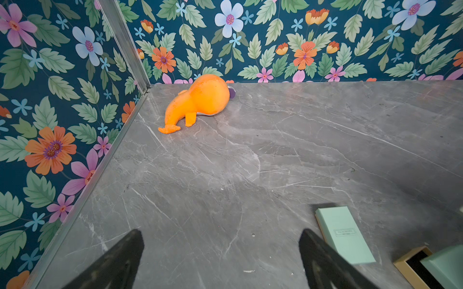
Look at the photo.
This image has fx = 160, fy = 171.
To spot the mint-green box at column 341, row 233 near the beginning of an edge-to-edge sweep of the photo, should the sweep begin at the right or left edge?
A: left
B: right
B
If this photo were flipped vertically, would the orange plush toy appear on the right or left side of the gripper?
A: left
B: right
A
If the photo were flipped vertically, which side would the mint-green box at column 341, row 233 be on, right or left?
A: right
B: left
A
